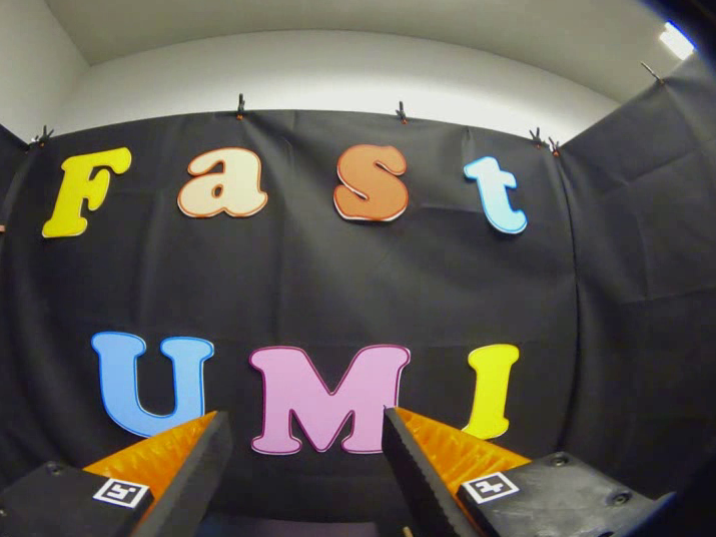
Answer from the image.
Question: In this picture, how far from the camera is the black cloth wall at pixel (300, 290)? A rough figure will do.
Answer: 0.69m

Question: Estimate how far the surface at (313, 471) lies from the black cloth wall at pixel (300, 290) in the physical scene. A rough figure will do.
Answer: 0.48m

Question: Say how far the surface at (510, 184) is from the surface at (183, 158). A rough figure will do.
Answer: 0.93m

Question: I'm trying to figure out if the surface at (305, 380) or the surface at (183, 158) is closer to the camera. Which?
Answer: the surface at (305, 380)

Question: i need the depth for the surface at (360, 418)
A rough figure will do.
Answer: 0.63m

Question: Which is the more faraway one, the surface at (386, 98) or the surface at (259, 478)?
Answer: the surface at (386, 98)

